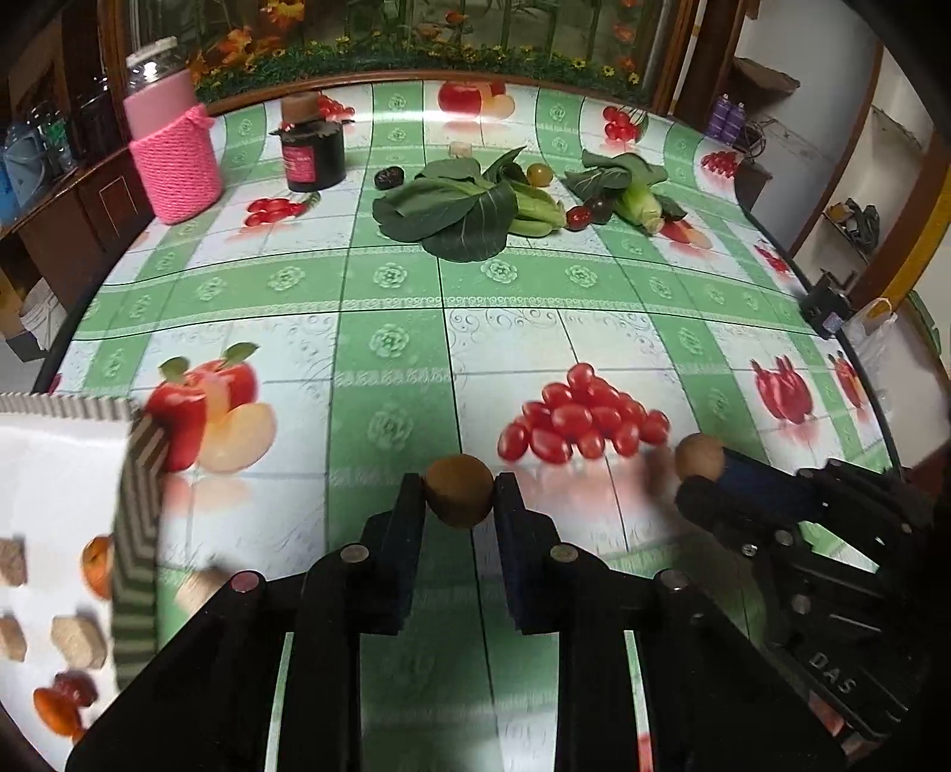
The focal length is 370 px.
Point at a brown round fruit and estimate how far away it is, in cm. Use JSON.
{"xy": [457, 483], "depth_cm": 11.1}
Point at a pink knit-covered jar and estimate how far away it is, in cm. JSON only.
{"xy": [186, 157], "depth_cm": 19.9}
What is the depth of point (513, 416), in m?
0.168
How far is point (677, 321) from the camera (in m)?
0.220
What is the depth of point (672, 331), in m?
0.213
